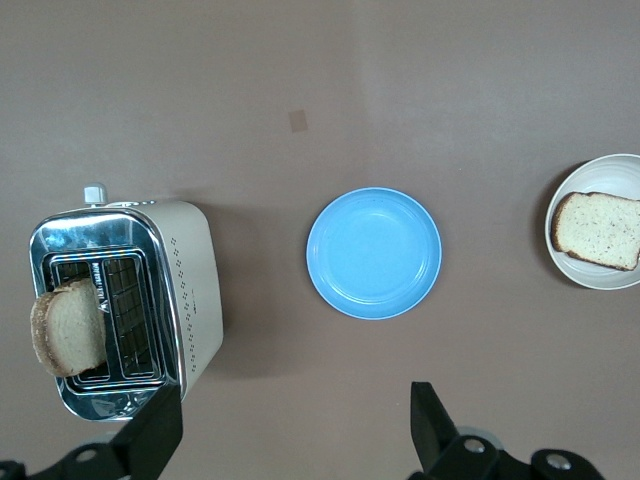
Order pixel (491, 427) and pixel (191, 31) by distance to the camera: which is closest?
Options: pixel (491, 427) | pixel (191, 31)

pixel (191, 31)

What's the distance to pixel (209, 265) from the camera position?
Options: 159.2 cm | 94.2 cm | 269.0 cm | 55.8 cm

55.8 cm

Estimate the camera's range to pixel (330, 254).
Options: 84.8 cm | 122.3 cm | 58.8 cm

58.8 cm

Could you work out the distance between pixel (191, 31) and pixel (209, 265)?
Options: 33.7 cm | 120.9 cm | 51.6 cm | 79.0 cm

33.7 cm

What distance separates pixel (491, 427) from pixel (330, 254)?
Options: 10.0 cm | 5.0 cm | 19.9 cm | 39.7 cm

39.7 cm

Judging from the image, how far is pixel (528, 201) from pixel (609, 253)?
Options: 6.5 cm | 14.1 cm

14.1 cm

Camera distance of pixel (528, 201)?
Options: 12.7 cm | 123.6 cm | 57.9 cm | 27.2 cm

57.9 cm

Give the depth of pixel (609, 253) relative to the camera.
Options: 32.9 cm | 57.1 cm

57.1 cm

